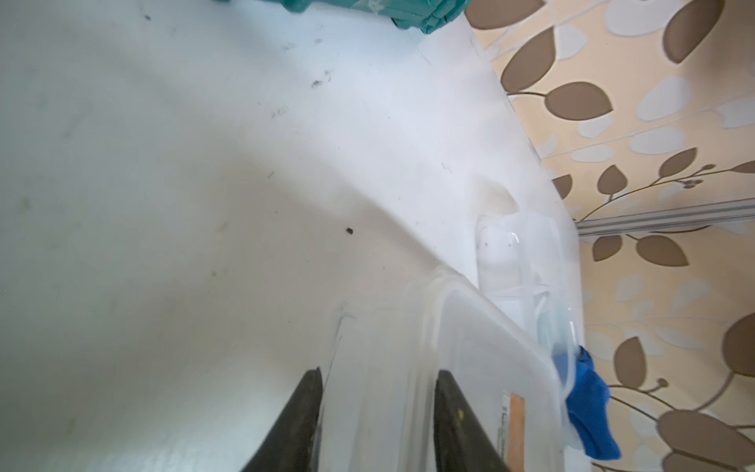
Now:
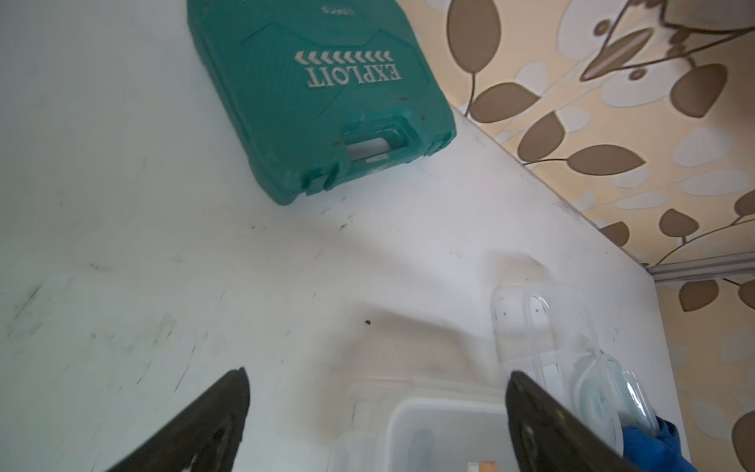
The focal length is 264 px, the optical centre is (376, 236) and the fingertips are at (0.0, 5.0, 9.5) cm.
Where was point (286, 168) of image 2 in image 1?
out of view
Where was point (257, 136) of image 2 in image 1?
out of view
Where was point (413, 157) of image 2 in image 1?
[408, 19]
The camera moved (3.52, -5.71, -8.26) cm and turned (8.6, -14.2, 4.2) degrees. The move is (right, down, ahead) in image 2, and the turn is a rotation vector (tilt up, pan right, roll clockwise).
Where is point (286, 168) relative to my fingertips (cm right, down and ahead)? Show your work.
Same point in image 1: out of view, so can't triangulate
Estimated depth ≈ 20.4 cm
Right of the camera ≈ -7.0 cm
Down from the camera ≈ -4.9 cm
From the fingertips = (right, down, depth) − fingertips = (-7.0, -4.9, 20.4) − (0.0, 5.0, 9.5) = (-7.0, -9.9, 10.9) cm
Between the fingers? no
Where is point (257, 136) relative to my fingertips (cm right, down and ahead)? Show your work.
Same point in image 1: out of view, so can't triangulate
Estimated depth ≈ 20.2 cm
Right of the camera ≈ -9.2 cm
Down from the camera ≈ -7.1 cm
From the fingertips = (right, down, depth) − fingertips = (-9.2, -7.1, 20.2) − (0.0, 5.0, 9.5) = (-9.2, -12.1, 10.7) cm
Between the fingers? no
